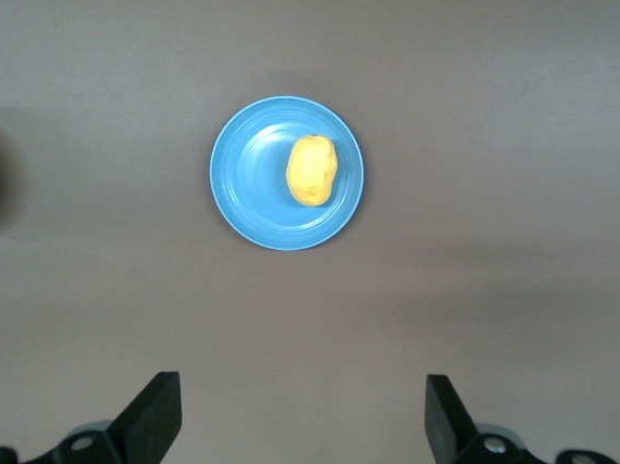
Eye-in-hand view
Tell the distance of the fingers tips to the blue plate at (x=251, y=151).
~17.0 in
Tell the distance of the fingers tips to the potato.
~14.7 in
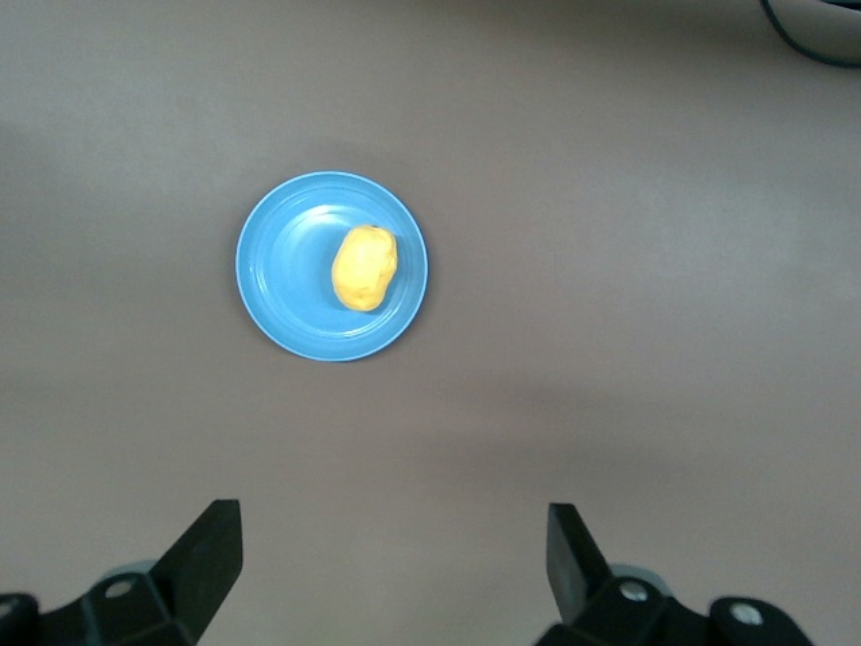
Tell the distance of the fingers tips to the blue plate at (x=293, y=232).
~17.3 in
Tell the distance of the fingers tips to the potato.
~14.9 in
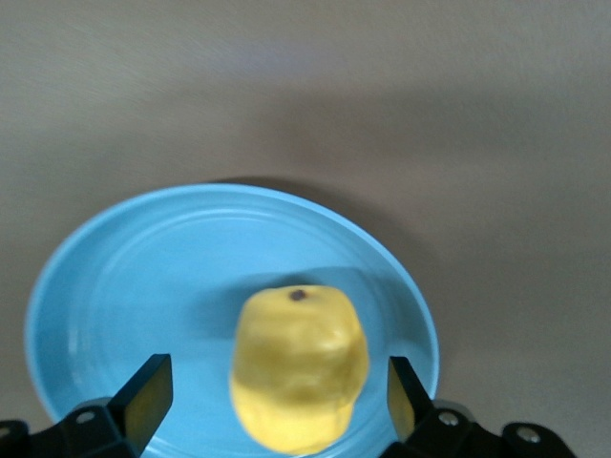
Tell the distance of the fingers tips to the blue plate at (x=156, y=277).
~2.9 in
